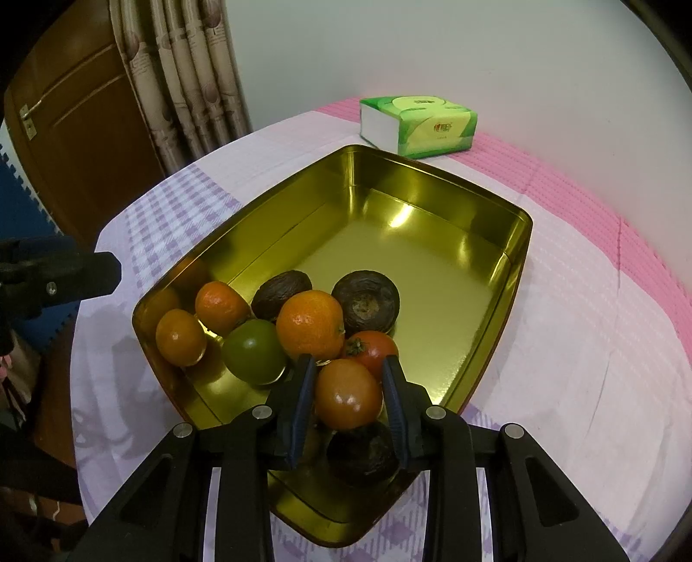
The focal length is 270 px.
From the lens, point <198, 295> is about 15.1 centimeters away.
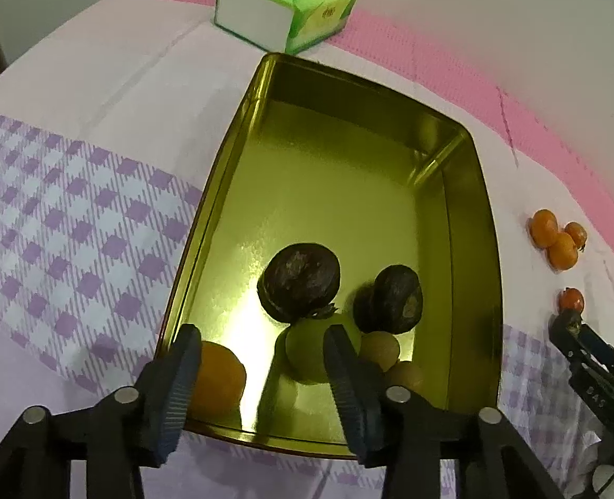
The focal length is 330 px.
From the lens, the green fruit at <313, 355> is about 14.3 centimeters away.
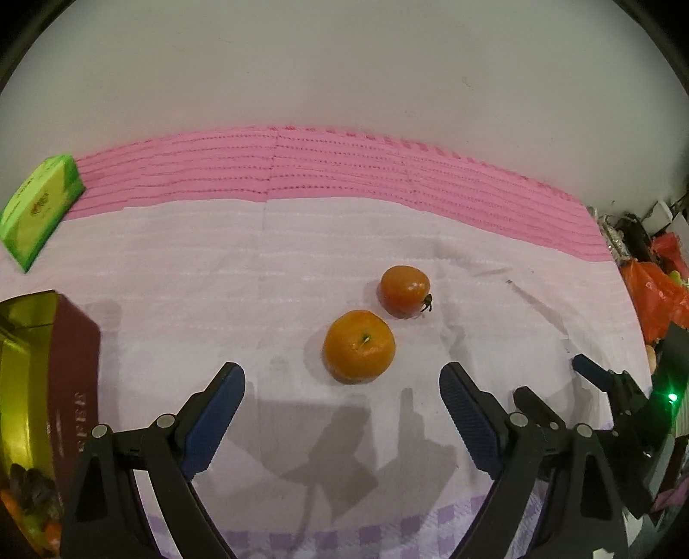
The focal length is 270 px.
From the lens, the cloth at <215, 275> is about 17.0 centimeters away.
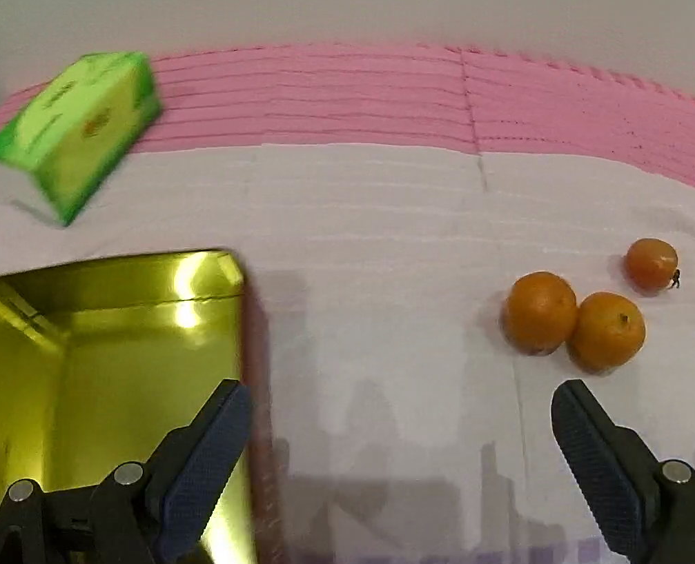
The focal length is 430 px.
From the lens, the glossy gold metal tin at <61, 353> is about 20.8 centimeters away.
